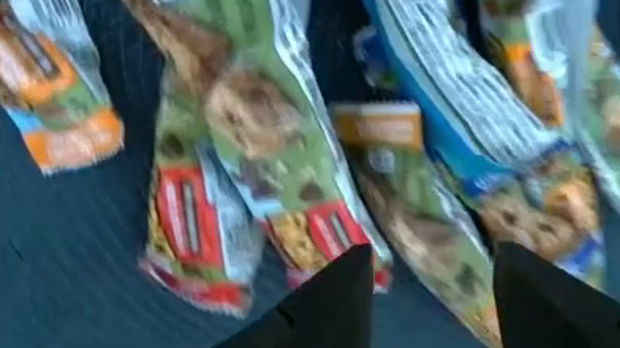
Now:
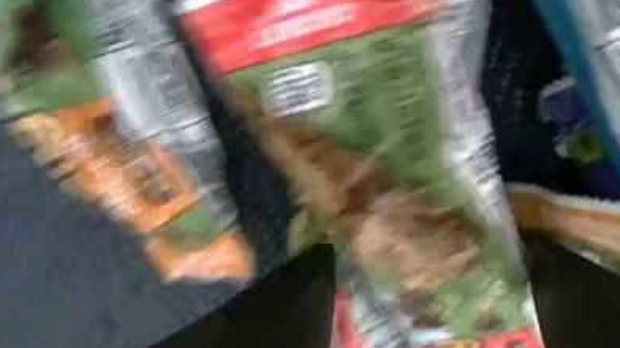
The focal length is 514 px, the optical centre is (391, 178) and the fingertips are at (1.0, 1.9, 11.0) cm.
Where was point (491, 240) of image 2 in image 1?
[307, 116]
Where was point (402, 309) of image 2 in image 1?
[244, 178]
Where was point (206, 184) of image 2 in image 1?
[84, 70]
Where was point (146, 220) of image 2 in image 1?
[31, 94]
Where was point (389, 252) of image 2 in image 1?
[231, 119]
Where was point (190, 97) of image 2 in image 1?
[72, 11]
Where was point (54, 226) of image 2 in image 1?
out of view
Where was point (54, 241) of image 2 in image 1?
out of view
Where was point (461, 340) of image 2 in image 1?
[291, 211]
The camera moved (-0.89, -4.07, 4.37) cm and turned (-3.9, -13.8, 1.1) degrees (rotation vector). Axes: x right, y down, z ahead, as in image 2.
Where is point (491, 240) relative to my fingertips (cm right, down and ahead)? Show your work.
Match in image 1: (307, 116)
Lens distortion: small
With the camera's turn undone = (307, 116) rotated by (3.9, 13.8, -1.1) degrees = (430, 81)
Disparity in y = 81 − 240 = -159 px
Pixels from centre = 81 − 178 = -97 px
Depth = (focal length × move down − pixels from centre × move ahead) / disparity = (514 × (-4.07) − (-97) × 4.37) / (-159) = (-2091.98 − (-423.89)) / (-159) = -1668.09 / (-159) = 10.5 cm
Right of the camera = (x − centre x) × depth / focal length = (491 − 391) × 10.5 / 514 = 2.0 cm
Down from the camera = (y − centre y) × depth / focal length = (240 − 178) × 10.5 / 514 = 1.3 cm
From the fingertips = (right, down, depth) − fingertips = (2.0, 1.3, 10.5) − (1.0, 1.9, 11.0) = (1.0, -0.6, -0.5) cm
Is that point where the fingertips would close? yes
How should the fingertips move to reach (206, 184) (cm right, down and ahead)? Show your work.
Match in image 1: (84, 70)
Lens distortion: small
With the camera's turn undone = (84, 70) rotated by (3.9, 13.8, -1.1) degrees = (228, 50)
Disparity in y = 50 − 184 = -134 px
Pixels from centre = 50 − 178 = -128 px
Depth = (focal length × move down − pixels from centre × move ahead) / disparity = (514 × (-4.07) − (-128) × 4.37) / (-134) = (-2091.98 − (-559.36)) / (-134) = -1532.62 / (-134) = 11.4 cm
Right of the camera = (x − centre x) × depth / focal length = (206 − 391) × 11.4 / 514 = -4.1 cm
Down from the camera = (y − centre y) × depth / focal length = (184 − 178) × 11.4 / 514 = 0.1 cm
From the fingertips = (right, down, depth) − fingertips = (-4.1, 0.1, 11.4) − (1.0, 1.9, 11.0) = (-5.1, -1.8, 0.4) cm
Is that point where the fingertips would close? no
